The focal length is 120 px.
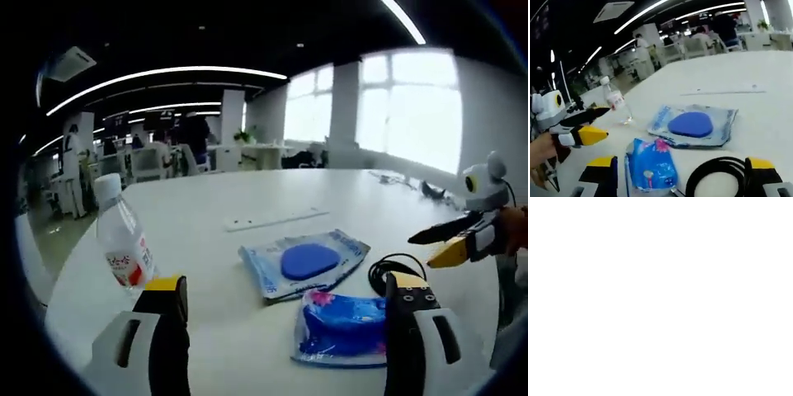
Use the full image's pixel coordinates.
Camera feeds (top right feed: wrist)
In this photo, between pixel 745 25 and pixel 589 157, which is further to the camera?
pixel 745 25

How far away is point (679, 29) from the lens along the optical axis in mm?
3036

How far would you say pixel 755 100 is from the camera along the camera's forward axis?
247 mm

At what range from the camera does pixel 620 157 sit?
0.276 metres

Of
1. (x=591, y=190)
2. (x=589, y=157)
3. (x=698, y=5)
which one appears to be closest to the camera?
(x=591, y=190)

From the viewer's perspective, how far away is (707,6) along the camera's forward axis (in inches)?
161.19

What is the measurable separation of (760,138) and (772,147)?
0.102 ft

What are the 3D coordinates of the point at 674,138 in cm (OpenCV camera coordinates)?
(2.7, 8.8, 25.8)

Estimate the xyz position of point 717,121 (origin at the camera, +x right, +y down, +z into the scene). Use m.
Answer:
(0.121, 0.050, 0.240)

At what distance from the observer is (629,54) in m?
5.326

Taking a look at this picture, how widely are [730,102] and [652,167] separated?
253 millimetres

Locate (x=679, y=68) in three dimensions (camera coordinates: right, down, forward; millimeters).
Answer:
(120, -212, 817)

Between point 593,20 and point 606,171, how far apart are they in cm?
382.2

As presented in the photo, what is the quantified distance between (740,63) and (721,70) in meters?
0.123

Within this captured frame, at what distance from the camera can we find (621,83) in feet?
16.222

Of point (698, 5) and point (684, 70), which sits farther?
point (698, 5)

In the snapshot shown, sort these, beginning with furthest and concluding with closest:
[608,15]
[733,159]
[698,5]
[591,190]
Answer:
[698,5]
[608,15]
[591,190]
[733,159]

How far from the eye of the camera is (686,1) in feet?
12.745

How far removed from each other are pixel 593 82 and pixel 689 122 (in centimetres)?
577.4

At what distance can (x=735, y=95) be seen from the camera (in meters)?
0.304

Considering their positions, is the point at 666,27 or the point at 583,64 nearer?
the point at 666,27

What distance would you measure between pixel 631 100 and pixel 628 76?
4.705 m

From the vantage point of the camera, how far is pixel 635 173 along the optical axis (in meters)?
0.170
